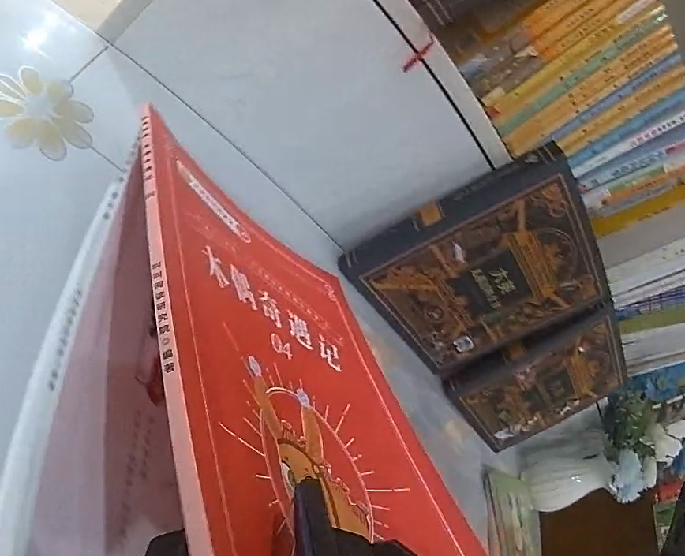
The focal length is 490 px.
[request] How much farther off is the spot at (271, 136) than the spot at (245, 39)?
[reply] 6.1 centimeters.
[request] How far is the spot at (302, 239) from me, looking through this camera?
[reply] 40.9 centimeters.
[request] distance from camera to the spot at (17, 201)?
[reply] 19.2 centimeters.
